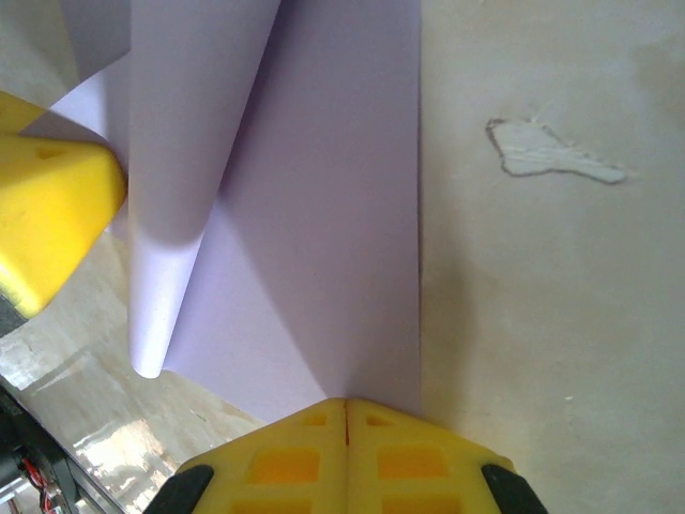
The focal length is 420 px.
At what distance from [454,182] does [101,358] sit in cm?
18.5

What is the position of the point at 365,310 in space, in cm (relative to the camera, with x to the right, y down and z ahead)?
(0.4, 0.9, 8.0)

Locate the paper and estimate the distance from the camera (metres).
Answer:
(321, 214), 0.078 metres

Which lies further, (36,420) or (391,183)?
(36,420)

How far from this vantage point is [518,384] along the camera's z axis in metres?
0.066

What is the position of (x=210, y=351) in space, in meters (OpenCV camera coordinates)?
(-0.038, 0.026, 0.121)

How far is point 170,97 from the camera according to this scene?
7.1cm

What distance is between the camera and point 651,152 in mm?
46

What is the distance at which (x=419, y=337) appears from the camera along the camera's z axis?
75mm

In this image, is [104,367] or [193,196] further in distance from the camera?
[104,367]

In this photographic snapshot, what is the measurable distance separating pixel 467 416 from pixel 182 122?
0.072 meters

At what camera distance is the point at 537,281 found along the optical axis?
0.059 m

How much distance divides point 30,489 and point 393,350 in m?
0.453

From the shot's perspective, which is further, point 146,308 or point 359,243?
point 146,308

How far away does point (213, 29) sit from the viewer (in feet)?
0.208

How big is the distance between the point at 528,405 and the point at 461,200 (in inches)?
1.34

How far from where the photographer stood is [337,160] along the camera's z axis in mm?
72

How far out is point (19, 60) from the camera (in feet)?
0.446
